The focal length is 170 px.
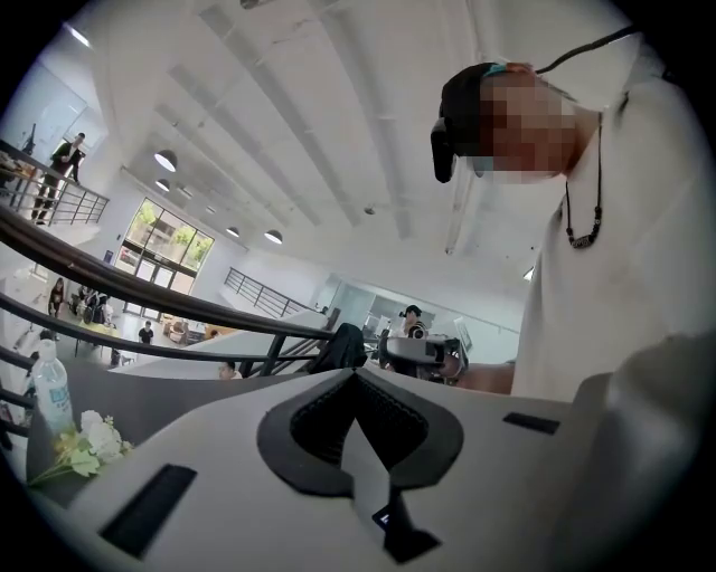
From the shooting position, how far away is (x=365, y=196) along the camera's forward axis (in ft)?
10.28

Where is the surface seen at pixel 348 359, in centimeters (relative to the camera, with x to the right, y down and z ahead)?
(-5.3, 46.6, 102.6)

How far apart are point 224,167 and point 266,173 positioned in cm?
133.2

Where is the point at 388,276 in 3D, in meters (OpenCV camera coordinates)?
(0.723, -0.215, 3.794)

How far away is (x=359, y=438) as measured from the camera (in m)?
0.56

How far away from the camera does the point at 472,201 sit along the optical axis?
2006 millimetres

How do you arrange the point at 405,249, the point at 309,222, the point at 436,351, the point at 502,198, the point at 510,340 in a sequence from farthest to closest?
1. the point at 309,222
2. the point at 405,249
3. the point at 510,340
4. the point at 502,198
5. the point at 436,351

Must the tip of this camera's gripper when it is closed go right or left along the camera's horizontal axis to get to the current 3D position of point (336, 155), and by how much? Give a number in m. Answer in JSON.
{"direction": "left", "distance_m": 0.355}

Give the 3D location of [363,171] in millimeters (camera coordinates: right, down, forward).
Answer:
(107, -1964, 2579)

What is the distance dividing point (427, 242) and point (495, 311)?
1991 millimetres

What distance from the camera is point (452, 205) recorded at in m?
2.10

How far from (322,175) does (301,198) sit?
128.5cm

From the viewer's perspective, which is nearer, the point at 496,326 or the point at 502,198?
the point at 502,198

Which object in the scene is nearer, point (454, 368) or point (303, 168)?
point (454, 368)

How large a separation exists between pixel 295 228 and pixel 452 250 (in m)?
4.61

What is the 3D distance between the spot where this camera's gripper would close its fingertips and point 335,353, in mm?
979

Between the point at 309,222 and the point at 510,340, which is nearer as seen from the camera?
the point at 510,340

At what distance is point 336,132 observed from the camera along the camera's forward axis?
2.00m

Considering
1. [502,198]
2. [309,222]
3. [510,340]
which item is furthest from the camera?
[309,222]

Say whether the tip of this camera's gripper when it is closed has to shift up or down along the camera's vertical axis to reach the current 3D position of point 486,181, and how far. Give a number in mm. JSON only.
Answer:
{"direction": "up", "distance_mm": 1374}

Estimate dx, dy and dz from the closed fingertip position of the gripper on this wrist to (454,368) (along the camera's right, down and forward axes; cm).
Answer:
(13.9, 7.0, 11.0)

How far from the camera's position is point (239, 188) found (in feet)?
11.53

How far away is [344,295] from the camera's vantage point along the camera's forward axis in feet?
17.51

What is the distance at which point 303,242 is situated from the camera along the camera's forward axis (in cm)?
494.0

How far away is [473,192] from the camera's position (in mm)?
1864

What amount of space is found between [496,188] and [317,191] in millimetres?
3301

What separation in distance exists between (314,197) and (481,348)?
4710 mm
